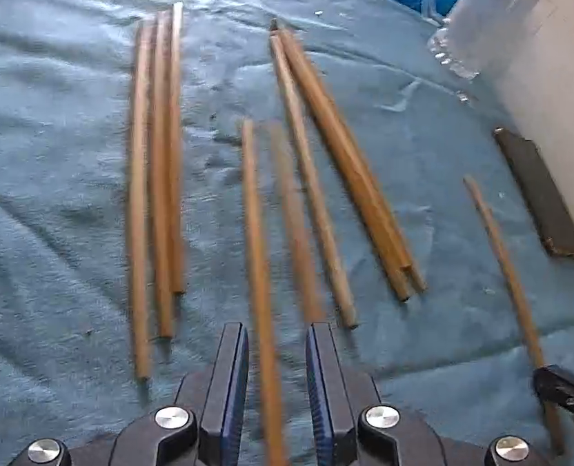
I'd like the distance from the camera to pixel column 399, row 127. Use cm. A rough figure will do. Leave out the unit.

34

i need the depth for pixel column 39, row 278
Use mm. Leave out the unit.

153

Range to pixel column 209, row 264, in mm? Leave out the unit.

194

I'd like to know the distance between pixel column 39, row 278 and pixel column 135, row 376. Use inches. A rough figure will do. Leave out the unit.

2

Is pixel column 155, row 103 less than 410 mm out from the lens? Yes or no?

Yes

